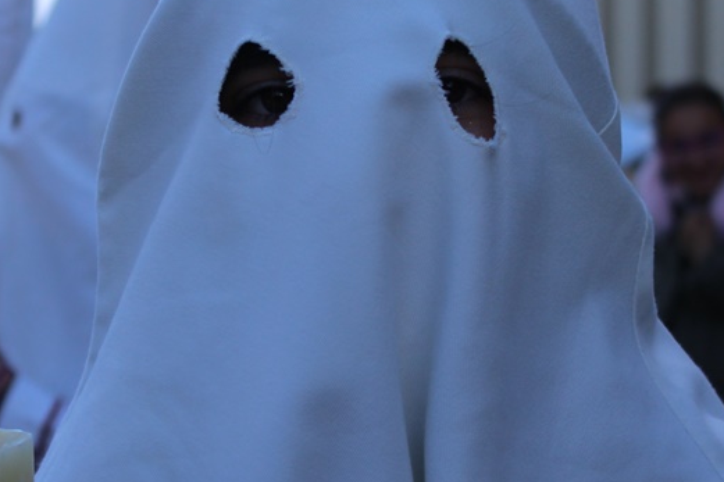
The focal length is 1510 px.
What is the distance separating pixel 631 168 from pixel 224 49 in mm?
5293

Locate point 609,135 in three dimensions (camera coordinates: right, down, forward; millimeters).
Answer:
(252, -108, 1573)

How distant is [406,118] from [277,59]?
5.8 inches

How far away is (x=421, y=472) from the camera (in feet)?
4.46

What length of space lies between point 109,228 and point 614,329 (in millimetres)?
507

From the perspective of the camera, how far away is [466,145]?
54.0 inches

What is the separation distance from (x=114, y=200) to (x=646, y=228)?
20.7 inches

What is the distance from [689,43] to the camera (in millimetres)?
17831

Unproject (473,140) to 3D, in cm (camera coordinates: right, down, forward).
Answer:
(10, -9, 138)

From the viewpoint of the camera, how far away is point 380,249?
52.0 inches

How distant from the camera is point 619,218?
4.76ft

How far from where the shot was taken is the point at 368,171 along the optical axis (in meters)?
1.33

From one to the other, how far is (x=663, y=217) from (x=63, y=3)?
2297mm

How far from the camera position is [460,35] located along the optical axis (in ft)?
4.62

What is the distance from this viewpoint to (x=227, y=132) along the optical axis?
1.41 meters

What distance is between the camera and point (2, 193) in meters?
3.31

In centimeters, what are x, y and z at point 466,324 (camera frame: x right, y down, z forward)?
(9, 7, 132)
